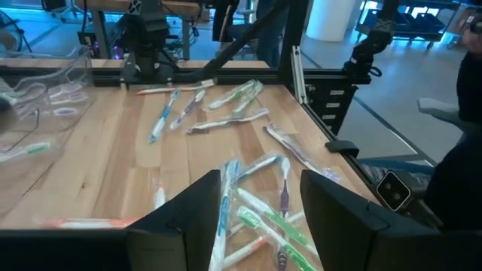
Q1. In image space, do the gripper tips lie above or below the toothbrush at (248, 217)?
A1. The gripper tips appear above the toothbrush at (248, 217) in the photo.

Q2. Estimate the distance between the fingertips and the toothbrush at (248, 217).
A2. Distance is 7.4 inches.

